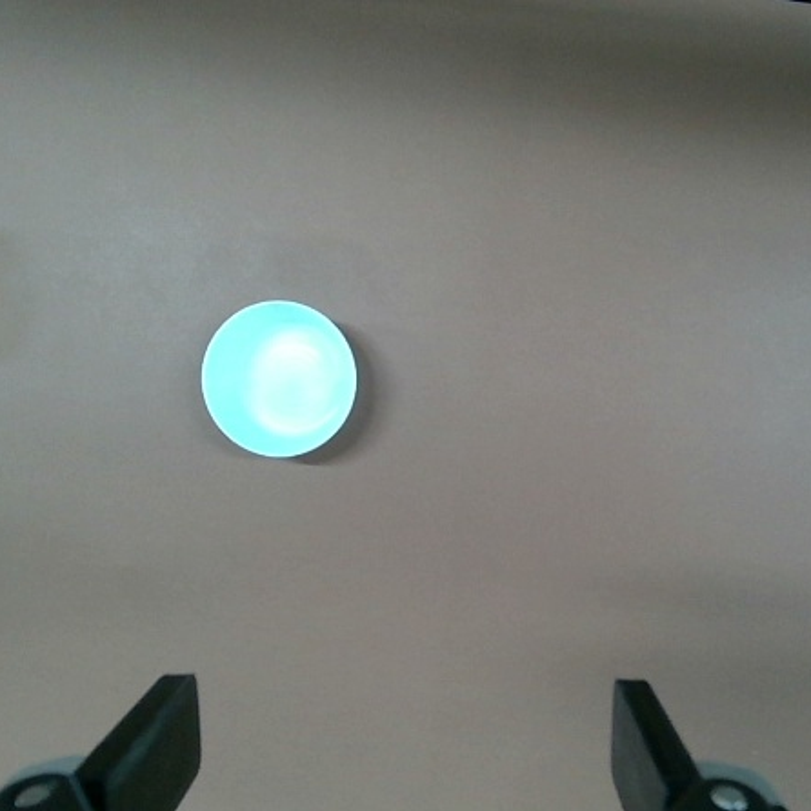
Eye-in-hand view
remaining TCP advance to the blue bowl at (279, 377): 422 mm
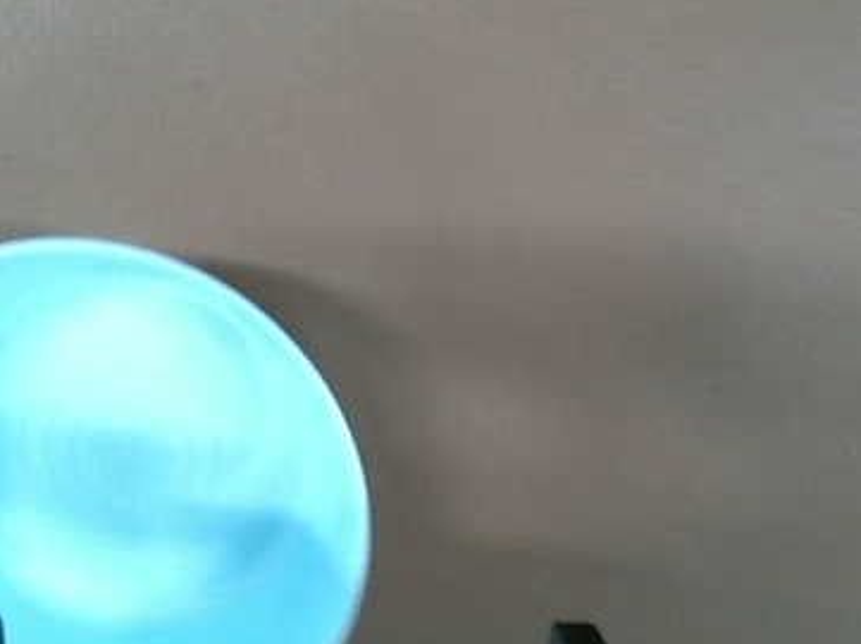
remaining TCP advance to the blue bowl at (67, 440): 67 mm
